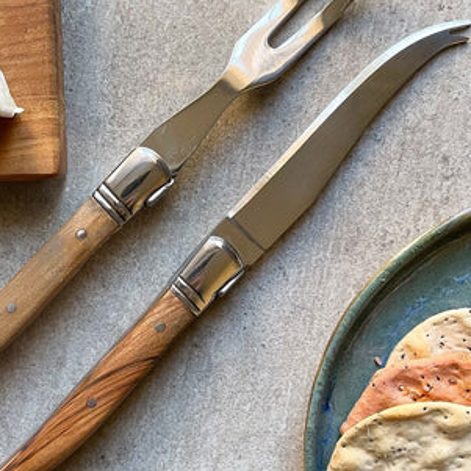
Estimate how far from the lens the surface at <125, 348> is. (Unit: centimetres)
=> About 42.7cm.
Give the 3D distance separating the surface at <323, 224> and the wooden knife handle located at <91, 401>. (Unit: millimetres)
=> roughly 92mm
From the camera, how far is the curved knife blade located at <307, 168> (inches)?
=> Around 17.0in.
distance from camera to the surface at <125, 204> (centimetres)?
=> The surface at <125, 204> sits about 42.8cm away.
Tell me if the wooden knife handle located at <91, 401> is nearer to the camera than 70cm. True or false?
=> true
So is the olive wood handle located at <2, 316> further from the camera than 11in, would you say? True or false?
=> true
